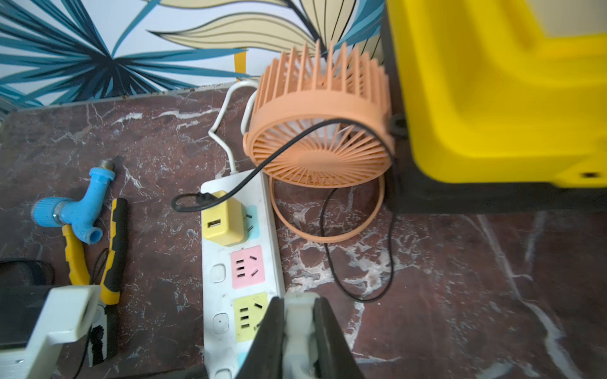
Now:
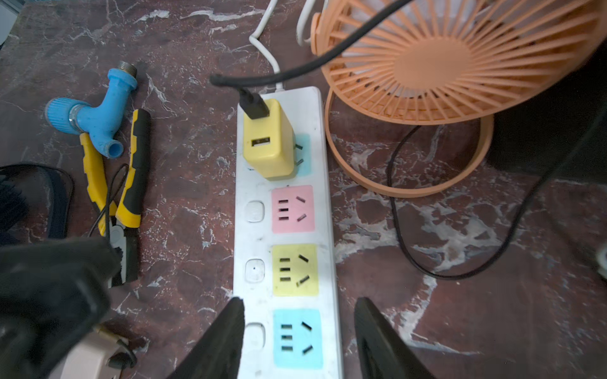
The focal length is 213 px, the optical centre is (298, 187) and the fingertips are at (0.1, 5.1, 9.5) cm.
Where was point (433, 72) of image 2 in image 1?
[322, 166]
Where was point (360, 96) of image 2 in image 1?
[287, 176]
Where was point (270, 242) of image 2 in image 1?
[231, 297]
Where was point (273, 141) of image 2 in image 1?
[223, 221]
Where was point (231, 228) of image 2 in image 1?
[201, 290]
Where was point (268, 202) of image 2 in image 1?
[228, 264]
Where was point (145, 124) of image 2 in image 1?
[123, 211]
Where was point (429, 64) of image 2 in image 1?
[320, 160]
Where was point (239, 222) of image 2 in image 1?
[206, 284]
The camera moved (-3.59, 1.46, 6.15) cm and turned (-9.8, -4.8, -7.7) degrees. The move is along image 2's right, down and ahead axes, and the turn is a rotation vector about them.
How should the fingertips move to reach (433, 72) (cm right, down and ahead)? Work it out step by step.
Same point in image 1: (322, 166)
Lens distortion: small
With the camera's turn undone = (322, 166) rotated by (9.8, 4.8, 7.7) degrees = (347, 133)
Parallax in x = 347 - 433 = -86 px
Pixels from centre = 347 - 298 = 49 px
Depth = (focal length * move right - pixels from centre * move ahead) / parallax = (213 * (-3.59) - 49 * 6.15) / (-86) = (-764.67 - 301.35) / (-86) = -1066.02 / (-86) = 12.4 cm
Right of the camera: about 7.9 cm
Down from the camera: about -6.2 cm
From the fingertips = (right, down, depth) - fingertips = (7.9, -6.2, 12.4) - (0.1, 5.1, 9.5) = (7.8, -11.3, 2.9) cm
Between the fingers? no
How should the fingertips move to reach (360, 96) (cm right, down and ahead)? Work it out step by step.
Same point in image 1: (287, 176)
Lens distortion: small
With the camera's turn undone = (287, 176) rotated by (9.8, 4.8, 7.7) degrees = (309, 139)
Parallax in x = 309 - 360 = -51 px
Pixels from centre = 309 - 298 = 11 px
Depth = (focal length * move right - pixels from centre * move ahead) / parallax = (213 * (-3.59) - 11 * 6.15) / (-51) = (-764.67 - 67.65) / (-51) = -832.32 / (-51) = 16.3 cm
Right of the camera: about 4.8 cm
Down from the camera: about -6.5 cm
From the fingertips = (right, down, depth) - fingertips = (4.8, -6.5, 16.3) - (0.1, 5.1, 9.5) = (4.7, -11.6, 6.8) cm
Between the fingers? no
